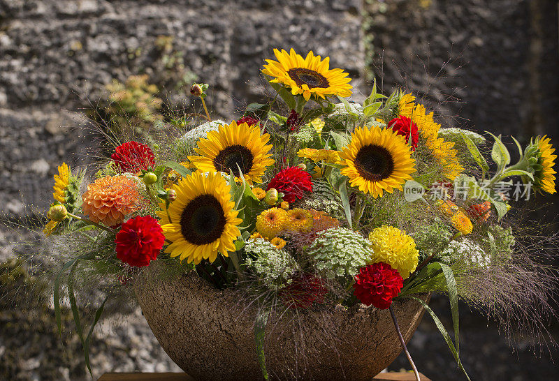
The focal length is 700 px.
camera-to-green leaf seen at (74, 303) distance: 43.6 in
depth reading for the serrated leaf seen at (260, 339): 39.9 in
the yellow sunflower seen at (200, 218) distance from the white flower cluster seen at (339, 252): 8.1 in
the yellow sunflower seen at (200, 218) camera distance: 39.9 in
sensor-to-flower arrangement distance: 43.1 in
real distance the green leaf seen at (74, 303) to the flower arrangement seen at (313, 206): 16.1 in
